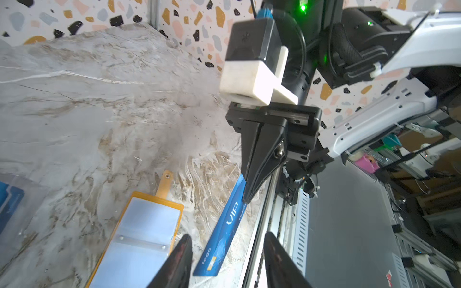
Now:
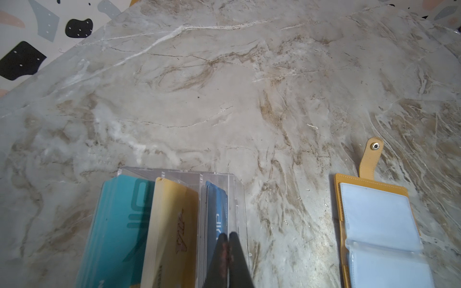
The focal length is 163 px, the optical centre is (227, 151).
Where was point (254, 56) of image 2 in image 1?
[118, 104]
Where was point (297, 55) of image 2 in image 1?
[155, 111]
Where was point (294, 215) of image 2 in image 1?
[84, 216]
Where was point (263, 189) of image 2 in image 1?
[66, 196]
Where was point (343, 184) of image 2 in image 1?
[134, 198]
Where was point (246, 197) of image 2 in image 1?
[46, 200]
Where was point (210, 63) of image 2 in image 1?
[74, 102]
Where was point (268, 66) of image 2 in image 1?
[126, 113]
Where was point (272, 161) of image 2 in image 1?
[87, 178]
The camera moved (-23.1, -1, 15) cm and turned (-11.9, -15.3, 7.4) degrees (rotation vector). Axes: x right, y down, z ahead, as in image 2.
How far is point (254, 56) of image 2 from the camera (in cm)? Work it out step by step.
Same point in image 1: (118, 104)
Lens distortion: small, but non-square pixels can throw off triangulation
Depth ≈ 29.9 cm
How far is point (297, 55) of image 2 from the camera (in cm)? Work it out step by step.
Same point in image 1: (155, 111)
Lens distortion: small, but non-square pixels can throw off triangulation
Depth ≈ 31.4 cm
